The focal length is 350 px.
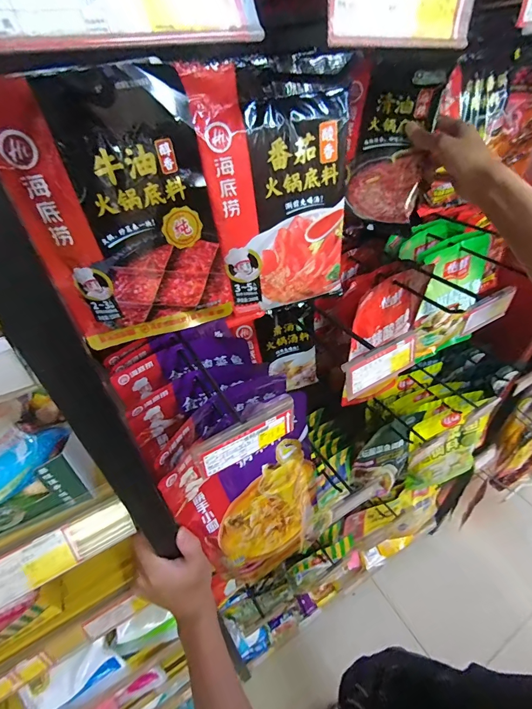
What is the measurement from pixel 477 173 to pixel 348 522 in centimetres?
85.7

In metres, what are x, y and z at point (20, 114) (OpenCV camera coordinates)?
(-0.176, -0.172, 0.252)

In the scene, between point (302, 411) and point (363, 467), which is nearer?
point (302, 411)

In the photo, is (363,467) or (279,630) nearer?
(363,467)

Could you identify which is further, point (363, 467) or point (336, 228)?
point (363, 467)

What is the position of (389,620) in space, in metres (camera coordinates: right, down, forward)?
(0.446, 0.959, 1.264)

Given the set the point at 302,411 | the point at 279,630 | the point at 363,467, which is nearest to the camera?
the point at 302,411

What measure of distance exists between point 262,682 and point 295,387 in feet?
4.493

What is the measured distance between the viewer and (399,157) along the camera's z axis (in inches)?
19.77

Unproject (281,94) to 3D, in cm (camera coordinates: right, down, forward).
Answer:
(1.3, -22.2, 29.9)

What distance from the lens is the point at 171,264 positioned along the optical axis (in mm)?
341

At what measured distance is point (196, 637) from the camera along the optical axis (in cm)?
40.4

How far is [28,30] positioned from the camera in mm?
106

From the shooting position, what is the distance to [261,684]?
4.395 ft

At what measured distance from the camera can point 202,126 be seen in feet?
0.945

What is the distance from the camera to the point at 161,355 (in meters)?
0.475

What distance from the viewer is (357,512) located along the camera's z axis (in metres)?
0.962

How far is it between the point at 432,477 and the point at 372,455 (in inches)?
8.73

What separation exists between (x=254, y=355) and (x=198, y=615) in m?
0.363

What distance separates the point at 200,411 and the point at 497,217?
1.393ft

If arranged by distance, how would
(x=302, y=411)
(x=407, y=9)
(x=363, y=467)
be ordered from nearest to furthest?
(x=407, y=9) < (x=302, y=411) < (x=363, y=467)

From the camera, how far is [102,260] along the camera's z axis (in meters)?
0.318

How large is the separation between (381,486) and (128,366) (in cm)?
67.8
